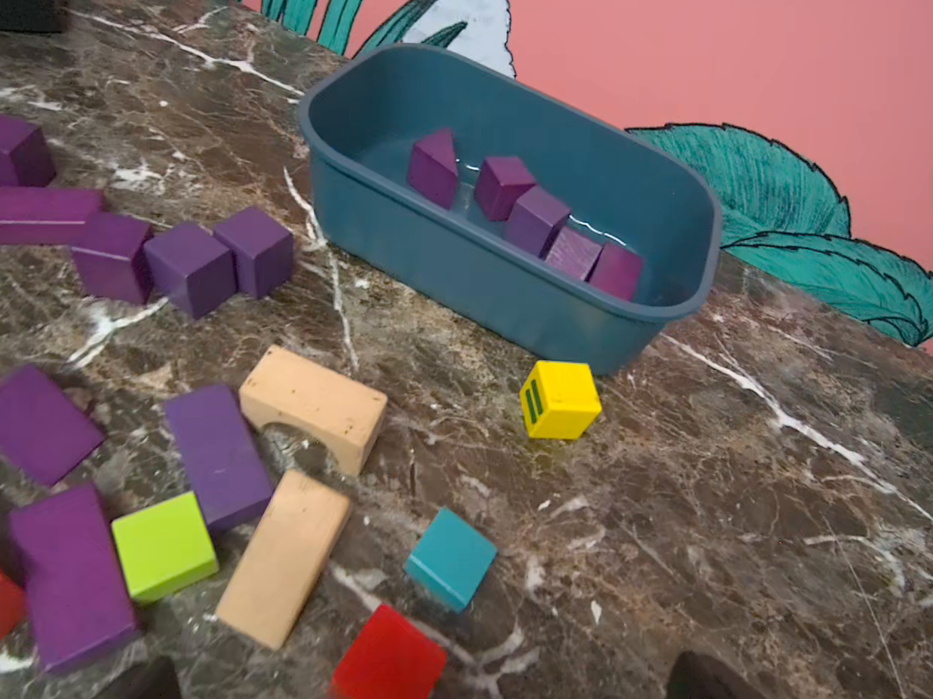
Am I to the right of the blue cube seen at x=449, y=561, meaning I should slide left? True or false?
false
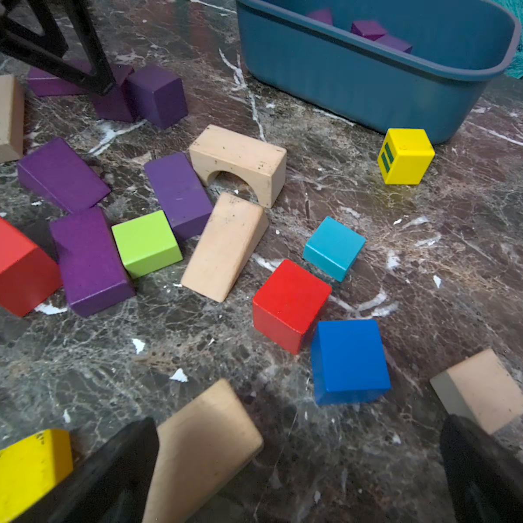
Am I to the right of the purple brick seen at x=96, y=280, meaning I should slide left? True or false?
true
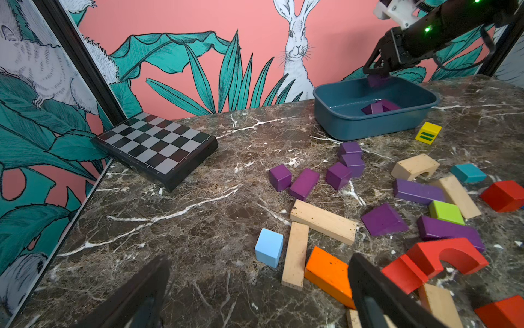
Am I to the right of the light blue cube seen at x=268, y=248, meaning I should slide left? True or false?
false
